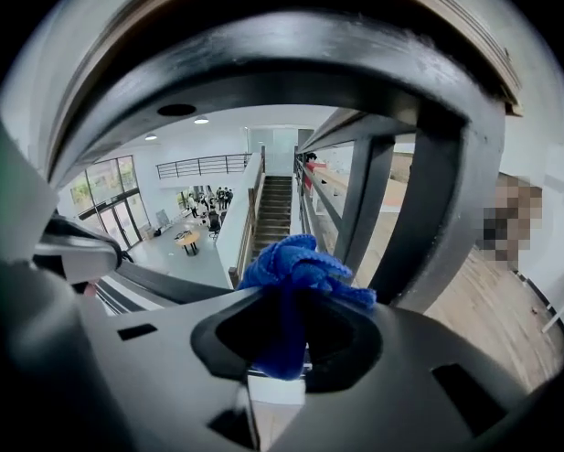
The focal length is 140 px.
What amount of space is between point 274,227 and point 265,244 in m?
0.70

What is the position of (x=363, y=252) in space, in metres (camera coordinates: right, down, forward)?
(0.153, 0.050, 0.236)

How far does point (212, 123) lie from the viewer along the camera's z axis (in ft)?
16.58

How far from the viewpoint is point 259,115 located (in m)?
4.87

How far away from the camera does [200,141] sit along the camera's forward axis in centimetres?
562.9

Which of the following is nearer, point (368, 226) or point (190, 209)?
point (368, 226)

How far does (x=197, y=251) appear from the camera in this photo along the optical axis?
18.691ft

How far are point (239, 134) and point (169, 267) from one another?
6533 millimetres

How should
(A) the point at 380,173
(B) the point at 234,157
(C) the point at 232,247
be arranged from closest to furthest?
(A) the point at 380,173 → (C) the point at 232,247 → (B) the point at 234,157

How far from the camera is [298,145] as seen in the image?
6.93 meters

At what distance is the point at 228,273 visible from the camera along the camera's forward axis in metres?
3.05

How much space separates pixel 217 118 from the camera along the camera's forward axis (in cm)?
486.6

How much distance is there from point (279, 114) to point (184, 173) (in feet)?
18.71

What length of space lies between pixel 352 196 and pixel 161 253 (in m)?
7.81

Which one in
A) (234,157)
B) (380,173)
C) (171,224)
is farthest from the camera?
(171,224)

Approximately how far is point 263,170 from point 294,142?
2.81m

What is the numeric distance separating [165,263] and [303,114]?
8.52 meters

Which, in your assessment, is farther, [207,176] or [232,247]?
[207,176]

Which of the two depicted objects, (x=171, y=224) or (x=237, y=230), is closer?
(x=237, y=230)

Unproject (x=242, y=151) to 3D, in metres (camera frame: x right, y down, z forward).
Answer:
(-1.895, -3.541, 5.956)

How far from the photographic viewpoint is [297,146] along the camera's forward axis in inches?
216.91

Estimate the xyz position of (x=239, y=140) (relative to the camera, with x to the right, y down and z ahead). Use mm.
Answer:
(-2026, -3965, 5643)

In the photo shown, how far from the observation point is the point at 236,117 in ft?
16.05
